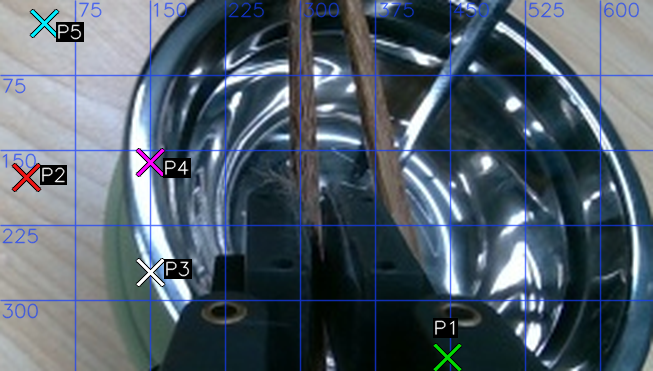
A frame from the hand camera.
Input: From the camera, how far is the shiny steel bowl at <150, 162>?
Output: It's roughly 113 millimetres from the lens.
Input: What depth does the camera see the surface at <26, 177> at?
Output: About 152 millimetres.
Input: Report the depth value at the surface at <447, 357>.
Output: Approximately 65 millimetres.
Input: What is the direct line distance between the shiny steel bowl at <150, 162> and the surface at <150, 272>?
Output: I'd say 24 millimetres.
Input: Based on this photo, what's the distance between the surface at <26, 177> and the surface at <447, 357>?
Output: Close to 137 millimetres.
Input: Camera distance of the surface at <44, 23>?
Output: Depth: 176 millimetres.
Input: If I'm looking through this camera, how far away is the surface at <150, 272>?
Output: That's 104 millimetres.
